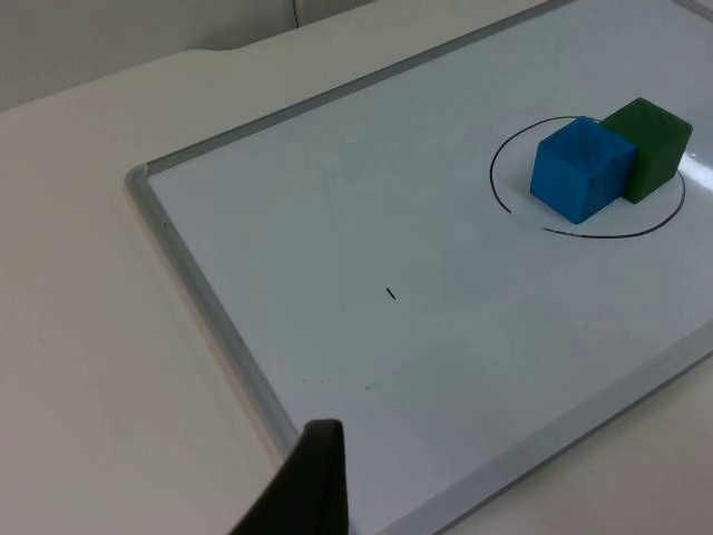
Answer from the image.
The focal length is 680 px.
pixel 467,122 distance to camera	61.0 centimetres
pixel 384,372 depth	44.6 centimetres
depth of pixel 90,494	40.5 centimetres
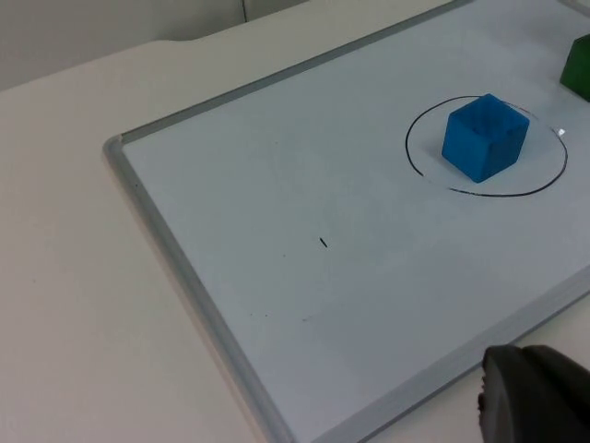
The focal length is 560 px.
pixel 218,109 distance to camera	61.7 centimetres
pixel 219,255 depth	48.6 centimetres
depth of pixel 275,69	66.3 centimetres
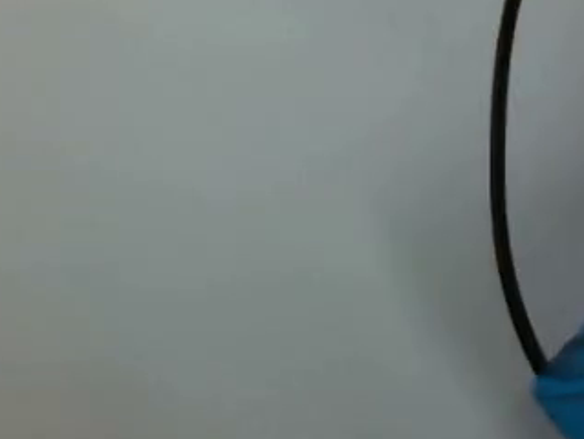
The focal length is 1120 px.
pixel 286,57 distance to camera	14.5 centimetres
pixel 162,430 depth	13.1 centimetres
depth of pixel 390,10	15.0 centimetres
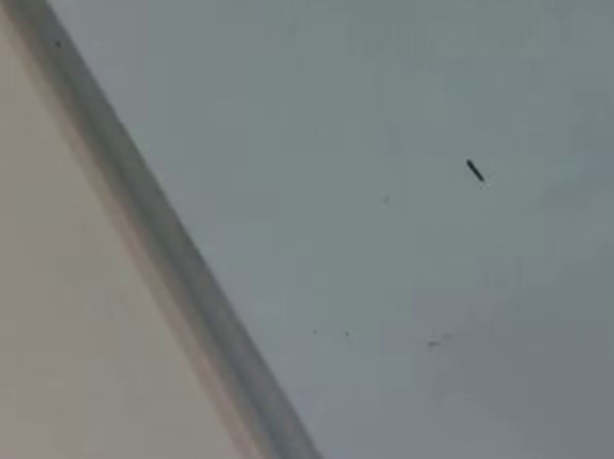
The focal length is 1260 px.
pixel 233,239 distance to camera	48.0 centimetres
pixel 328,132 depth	50.5 centimetres
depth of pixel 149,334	46.0 centimetres
